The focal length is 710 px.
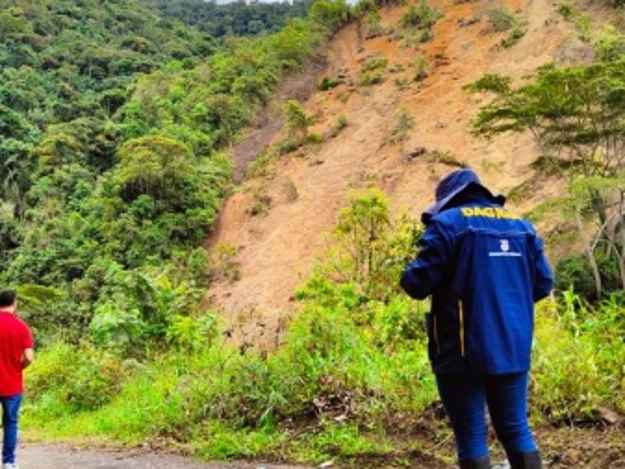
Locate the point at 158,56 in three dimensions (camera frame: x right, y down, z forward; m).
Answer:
(-14.32, -16.46, 65.40)

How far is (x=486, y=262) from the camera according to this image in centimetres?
338

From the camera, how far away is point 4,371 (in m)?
6.21

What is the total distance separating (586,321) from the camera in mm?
6714

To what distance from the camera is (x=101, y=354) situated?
12251 millimetres

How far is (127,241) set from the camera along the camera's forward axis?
104ft

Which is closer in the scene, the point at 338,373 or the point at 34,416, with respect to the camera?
the point at 338,373

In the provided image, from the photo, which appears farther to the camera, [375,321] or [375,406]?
[375,321]

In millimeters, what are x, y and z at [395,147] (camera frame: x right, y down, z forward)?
(3851, -4074, 34046)

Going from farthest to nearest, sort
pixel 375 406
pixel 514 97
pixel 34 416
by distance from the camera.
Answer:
pixel 514 97 → pixel 34 416 → pixel 375 406

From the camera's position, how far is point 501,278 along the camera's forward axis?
3406 millimetres

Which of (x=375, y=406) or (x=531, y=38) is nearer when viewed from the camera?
(x=375, y=406)

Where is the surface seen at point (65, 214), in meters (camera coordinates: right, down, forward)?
(-13.10, -1.09, 36.78)

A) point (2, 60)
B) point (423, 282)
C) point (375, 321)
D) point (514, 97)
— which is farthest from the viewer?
point (2, 60)

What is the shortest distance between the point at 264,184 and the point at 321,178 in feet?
10.3

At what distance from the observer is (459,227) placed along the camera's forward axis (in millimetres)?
3402

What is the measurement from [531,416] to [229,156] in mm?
33964

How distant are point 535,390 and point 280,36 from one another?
41.8 m

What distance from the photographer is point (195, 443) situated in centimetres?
685

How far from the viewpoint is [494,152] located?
30.2m

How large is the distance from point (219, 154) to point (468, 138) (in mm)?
13540

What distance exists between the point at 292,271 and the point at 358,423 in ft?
72.6

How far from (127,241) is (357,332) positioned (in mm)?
25574
